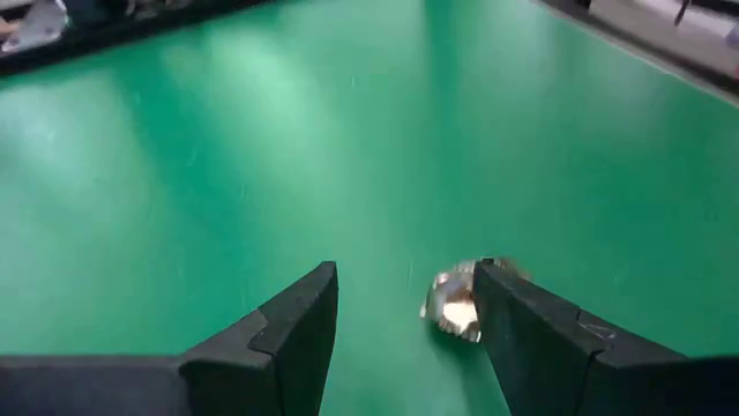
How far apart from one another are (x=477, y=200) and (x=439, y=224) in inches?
0.88

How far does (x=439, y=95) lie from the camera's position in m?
0.23

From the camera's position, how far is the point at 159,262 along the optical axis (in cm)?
17.4

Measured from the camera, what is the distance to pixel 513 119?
205 millimetres

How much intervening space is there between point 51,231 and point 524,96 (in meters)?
0.27

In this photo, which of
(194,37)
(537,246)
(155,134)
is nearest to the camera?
(537,246)

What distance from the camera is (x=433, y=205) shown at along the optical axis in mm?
173

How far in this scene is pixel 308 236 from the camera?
0.17m

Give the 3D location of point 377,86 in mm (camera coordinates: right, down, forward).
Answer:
(3, -82, 244)

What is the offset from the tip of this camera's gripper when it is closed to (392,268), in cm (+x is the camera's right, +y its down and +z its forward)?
(-0.2, 0.4, 4.5)

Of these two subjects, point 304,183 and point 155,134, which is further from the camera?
point 155,134

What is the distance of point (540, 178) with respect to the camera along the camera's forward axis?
0.575 ft

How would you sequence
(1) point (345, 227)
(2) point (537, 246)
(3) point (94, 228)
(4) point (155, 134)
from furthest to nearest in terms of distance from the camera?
(4) point (155, 134) → (3) point (94, 228) → (1) point (345, 227) → (2) point (537, 246)

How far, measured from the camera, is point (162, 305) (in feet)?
0.52

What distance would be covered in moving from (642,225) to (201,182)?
0.21m

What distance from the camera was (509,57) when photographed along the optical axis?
24.6cm

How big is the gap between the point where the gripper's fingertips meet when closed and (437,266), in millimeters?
46

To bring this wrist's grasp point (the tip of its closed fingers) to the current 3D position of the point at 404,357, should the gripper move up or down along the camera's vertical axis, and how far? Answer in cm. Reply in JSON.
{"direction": "down", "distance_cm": 3.2}

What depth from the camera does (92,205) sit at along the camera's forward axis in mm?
206

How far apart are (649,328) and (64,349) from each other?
0.22 meters

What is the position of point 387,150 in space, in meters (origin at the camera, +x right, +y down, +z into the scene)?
(0.008, -0.033, 0.203)

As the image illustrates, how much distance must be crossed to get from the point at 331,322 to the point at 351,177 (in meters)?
0.11

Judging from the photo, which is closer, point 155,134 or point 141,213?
point 141,213

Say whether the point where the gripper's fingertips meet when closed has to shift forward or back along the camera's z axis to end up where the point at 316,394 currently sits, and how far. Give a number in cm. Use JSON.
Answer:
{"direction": "back", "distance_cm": 2.5}

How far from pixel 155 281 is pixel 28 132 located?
198 mm

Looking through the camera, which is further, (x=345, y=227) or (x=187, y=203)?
(x=187, y=203)

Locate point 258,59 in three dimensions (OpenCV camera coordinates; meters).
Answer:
(-0.089, -0.118, 0.290)
